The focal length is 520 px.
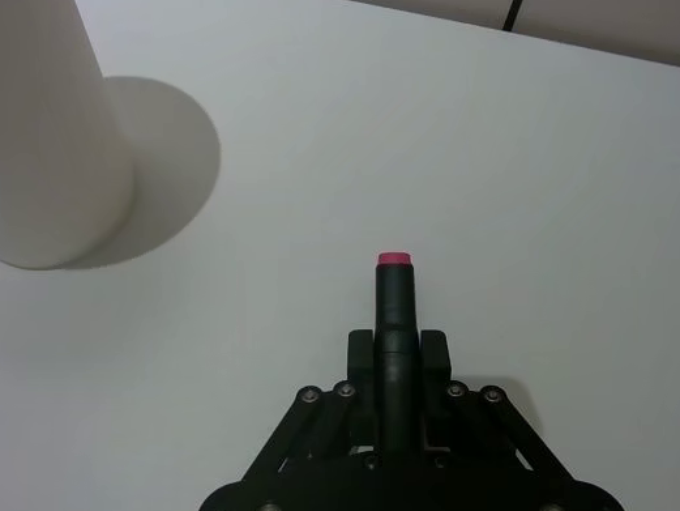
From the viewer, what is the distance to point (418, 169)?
214 millimetres

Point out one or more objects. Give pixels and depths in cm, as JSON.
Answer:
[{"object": "red-tipped pen", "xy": [394, 284], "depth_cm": 17.0}]

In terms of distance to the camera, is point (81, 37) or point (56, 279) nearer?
point (81, 37)

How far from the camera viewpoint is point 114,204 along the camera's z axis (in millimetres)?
186

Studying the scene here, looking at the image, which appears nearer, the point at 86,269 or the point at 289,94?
the point at 86,269

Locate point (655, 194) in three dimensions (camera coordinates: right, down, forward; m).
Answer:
(0.136, -0.026, 0.213)

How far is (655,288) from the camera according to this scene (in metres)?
0.19

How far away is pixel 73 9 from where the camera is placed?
0.13 meters

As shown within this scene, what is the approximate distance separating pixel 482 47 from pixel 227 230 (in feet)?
0.50

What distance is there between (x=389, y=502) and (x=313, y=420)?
3.9 cm

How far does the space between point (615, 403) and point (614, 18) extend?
0.599ft

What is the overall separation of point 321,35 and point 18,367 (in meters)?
0.19

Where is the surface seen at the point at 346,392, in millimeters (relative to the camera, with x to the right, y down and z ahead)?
(2, 39, 148)

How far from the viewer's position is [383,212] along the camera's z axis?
0.20 meters

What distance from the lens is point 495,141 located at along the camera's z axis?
22.1 cm

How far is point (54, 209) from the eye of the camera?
161mm

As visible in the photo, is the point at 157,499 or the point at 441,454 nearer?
the point at 441,454

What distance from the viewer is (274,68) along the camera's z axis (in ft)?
0.78
